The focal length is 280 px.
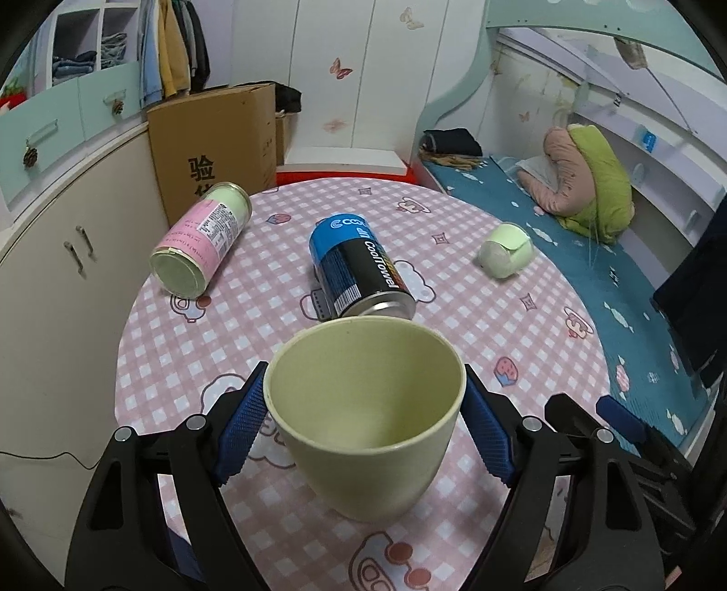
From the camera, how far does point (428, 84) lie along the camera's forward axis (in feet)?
4.128

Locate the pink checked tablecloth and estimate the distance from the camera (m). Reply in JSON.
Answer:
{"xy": [500, 290], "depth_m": 0.308}

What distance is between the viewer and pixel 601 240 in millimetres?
1060

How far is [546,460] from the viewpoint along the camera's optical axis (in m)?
0.056

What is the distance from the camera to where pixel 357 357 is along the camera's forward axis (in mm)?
142

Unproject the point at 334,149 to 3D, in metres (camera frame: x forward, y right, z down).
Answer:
(1.477, -0.171, -0.852)

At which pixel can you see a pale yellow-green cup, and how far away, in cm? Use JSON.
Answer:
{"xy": [368, 436], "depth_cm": 14.5}

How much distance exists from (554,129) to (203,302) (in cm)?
181.9

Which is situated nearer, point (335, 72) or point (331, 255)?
point (331, 255)

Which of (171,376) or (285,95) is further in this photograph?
(285,95)

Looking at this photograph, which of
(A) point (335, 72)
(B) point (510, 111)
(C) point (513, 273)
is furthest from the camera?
(B) point (510, 111)

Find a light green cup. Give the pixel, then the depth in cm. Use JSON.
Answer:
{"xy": [506, 250], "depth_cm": 28.6}

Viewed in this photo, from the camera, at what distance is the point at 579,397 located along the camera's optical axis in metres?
0.211

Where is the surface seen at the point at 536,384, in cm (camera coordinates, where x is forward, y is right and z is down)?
(22.2, 16.6, 8.6)

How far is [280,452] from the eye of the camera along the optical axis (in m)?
0.168

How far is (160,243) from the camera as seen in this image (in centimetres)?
20.9

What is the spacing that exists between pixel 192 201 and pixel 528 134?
2.067m

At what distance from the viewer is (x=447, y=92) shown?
1.284 metres

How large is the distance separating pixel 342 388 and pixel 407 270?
0.197m

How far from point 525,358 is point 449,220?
0.243 meters
